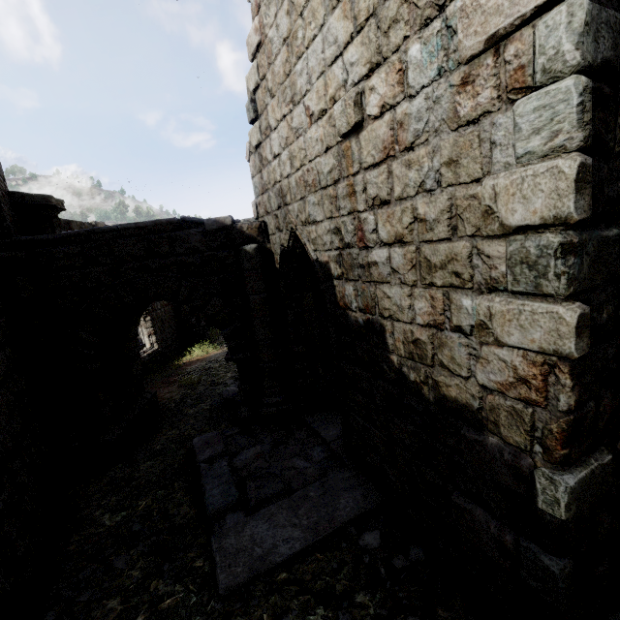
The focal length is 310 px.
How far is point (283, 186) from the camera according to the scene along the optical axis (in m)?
5.38

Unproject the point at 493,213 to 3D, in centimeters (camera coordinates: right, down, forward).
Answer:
(129, -68, 217)

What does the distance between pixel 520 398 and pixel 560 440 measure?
0.34 meters

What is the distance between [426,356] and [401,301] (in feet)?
2.01

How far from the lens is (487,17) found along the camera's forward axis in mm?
1955

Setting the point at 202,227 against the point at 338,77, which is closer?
the point at 338,77

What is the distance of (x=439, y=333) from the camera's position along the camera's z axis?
293 cm

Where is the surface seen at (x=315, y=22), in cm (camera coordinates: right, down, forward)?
(6, -336, 363)

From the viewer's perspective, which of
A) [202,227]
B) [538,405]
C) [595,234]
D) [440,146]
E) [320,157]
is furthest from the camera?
[202,227]

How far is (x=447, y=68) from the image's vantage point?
7.63 feet

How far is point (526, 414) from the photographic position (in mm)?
2332

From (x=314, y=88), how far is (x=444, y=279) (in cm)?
302

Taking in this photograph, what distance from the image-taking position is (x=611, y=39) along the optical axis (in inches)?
69.2

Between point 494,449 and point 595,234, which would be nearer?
point 595,234

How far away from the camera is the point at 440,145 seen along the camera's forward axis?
2.51m

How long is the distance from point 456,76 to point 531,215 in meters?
1.20

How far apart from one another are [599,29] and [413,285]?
1.98 meters

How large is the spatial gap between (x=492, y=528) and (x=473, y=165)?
310cm

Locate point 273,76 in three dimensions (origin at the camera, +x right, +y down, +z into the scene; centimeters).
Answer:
(-57, -366, 485)

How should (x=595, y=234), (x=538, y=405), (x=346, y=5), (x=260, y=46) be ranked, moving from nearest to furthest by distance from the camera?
(x=595, y=234) < (x=538, y=405) < (x=346, y=5) < (x=260, y=46)

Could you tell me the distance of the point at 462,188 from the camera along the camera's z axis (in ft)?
7.92

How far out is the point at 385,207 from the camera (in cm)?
323

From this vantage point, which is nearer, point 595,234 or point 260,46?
point 595,234
